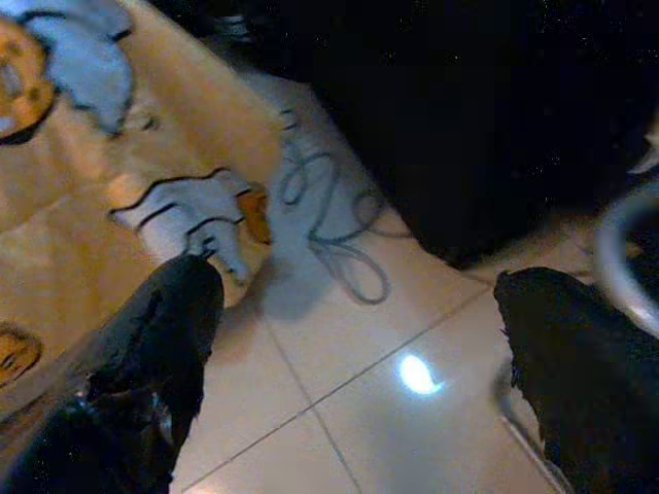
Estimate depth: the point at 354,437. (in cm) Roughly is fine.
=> about 65 centimeters
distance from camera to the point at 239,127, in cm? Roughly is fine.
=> about 54 centimeters
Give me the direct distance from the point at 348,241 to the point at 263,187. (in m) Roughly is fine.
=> about 0.24 meters
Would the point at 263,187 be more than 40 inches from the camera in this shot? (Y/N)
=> N
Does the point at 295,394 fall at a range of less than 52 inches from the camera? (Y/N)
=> Y
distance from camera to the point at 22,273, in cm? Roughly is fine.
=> about 42 centimeters
